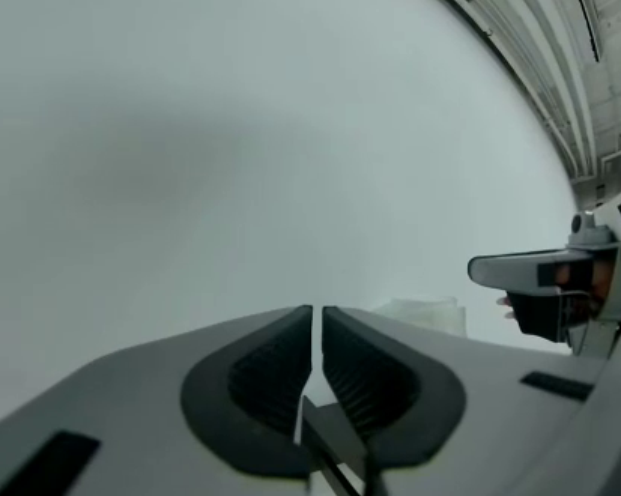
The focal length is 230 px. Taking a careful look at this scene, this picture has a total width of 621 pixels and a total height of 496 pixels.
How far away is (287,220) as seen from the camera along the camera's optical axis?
0.174 m

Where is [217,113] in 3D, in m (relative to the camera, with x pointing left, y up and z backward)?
(0.075, 0.104, -0.151)

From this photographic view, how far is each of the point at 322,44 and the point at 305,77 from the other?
77 millimetres

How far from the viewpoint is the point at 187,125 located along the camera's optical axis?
0.459 ft

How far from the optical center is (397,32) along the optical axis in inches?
11.99

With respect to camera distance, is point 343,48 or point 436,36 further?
point 436,36

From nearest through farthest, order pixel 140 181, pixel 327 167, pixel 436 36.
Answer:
1. pixel 140 181
2. pixel 327 167
3. pixel 436 36

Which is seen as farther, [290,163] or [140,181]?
[290,163]

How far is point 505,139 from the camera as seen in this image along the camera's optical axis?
1.685ft

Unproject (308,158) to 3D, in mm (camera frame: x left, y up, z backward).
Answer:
(1, 78, -187)

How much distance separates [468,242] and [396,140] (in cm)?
19.2

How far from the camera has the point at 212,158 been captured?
0.149m

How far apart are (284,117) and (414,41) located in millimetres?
431

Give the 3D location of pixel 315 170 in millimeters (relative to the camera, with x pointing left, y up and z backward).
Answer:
(-4, 67, -189)

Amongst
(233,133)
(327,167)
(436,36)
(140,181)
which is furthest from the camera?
(436,36)

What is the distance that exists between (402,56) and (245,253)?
16.46 inches

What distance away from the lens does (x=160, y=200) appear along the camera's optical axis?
0.132m

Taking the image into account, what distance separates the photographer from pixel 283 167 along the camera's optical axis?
0.574 feet

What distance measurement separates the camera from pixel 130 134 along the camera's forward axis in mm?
121

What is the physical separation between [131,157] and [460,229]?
0.386m

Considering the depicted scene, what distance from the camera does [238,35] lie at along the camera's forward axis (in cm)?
15.9

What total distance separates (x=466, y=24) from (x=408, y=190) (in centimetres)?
139.2

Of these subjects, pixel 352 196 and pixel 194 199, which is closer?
pixel 194 199
